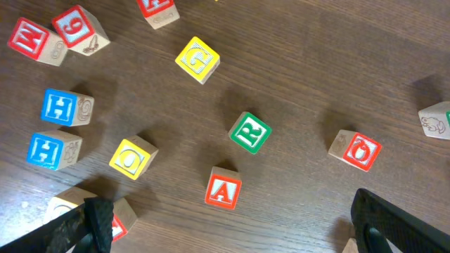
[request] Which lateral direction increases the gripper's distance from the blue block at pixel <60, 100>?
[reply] right
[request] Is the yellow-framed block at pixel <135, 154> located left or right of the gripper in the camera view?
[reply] left
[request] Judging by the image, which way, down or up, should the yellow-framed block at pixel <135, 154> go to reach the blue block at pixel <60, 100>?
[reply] up
